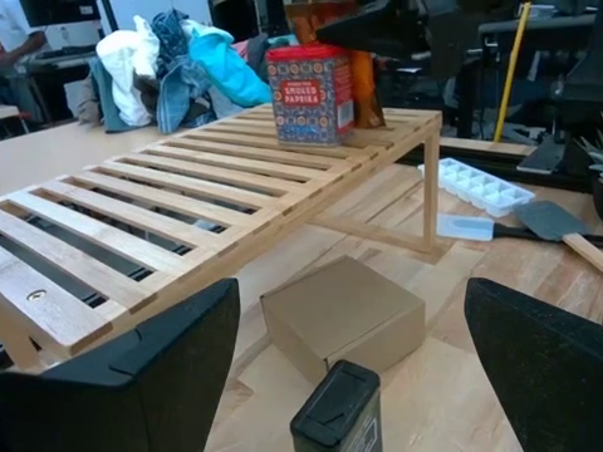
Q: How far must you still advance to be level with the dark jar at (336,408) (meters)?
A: Roughly 0.089 m.
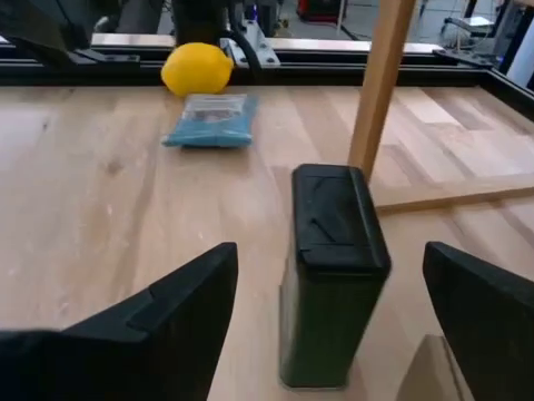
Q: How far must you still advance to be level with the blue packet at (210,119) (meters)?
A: Roughly 0.216 m.
